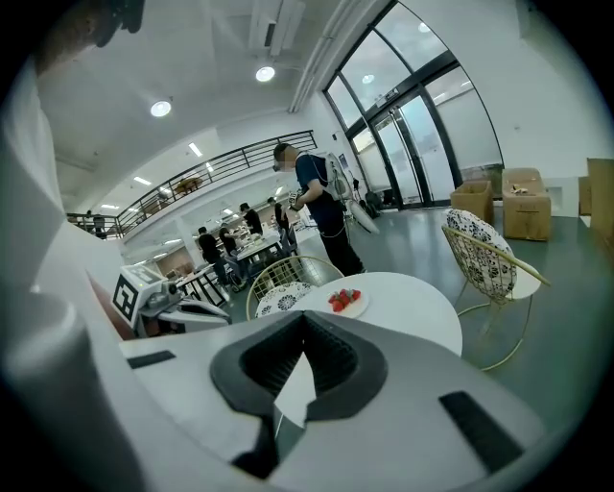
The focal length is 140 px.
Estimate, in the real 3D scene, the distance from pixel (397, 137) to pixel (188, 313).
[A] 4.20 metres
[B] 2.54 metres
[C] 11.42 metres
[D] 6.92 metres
[A] 4.20 metres
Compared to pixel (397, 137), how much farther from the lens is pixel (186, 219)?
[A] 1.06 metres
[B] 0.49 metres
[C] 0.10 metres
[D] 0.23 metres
[A] 1.06 metres
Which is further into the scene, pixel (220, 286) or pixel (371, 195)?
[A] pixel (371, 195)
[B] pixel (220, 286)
[A] pixel (371, 195)
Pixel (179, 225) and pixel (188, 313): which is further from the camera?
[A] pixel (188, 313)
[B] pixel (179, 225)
[B] pixel (179, 225)
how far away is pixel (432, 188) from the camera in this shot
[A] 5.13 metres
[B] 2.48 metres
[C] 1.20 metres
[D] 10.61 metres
[B] 2.48 metres
